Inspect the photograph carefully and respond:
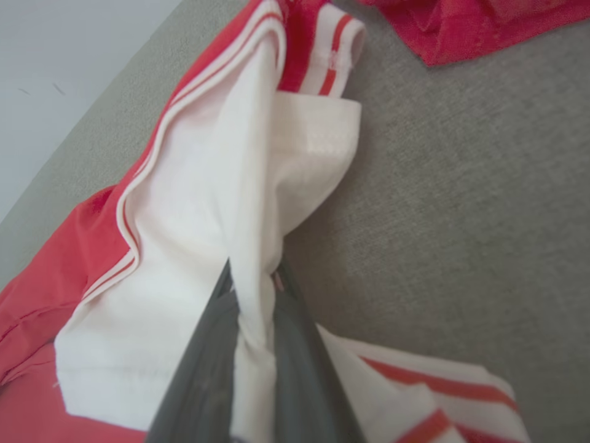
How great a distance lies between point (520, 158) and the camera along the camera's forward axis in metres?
0.089

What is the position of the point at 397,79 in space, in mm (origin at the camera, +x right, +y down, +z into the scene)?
(36, -51, 117)

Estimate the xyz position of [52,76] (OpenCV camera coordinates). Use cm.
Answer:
(-33.7, -20.3, 39.9)

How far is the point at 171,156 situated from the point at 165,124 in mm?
13

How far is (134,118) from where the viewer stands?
21.8 cm

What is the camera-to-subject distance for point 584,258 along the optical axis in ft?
0.244

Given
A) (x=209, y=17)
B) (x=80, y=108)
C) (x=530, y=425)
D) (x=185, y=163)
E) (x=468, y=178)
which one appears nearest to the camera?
(x=530, y=425)

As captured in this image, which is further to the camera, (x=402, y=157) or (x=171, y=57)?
(x=171, y=57)

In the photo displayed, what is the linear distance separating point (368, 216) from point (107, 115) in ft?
0.853

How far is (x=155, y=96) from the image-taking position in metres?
0.208

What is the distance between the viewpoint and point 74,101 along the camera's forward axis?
1.428 feet

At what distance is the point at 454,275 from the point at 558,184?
3.4 centimetres

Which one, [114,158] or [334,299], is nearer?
[334,299]

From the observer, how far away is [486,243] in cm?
8.7

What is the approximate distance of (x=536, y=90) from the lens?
0.091 m

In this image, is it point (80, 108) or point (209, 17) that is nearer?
point (209, 17)

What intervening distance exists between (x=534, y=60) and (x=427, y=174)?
0.042 metres

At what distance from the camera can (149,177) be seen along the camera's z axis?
13.0 centimetres

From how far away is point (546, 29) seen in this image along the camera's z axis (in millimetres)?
95

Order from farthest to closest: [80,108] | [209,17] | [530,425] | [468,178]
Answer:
[80,108] > [209,17] > [468,178] > [530,425]

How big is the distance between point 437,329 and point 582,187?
0.050 metres

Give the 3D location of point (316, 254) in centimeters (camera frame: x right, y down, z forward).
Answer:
(0.8, 1.2, 11.6)

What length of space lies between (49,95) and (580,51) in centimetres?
56.4
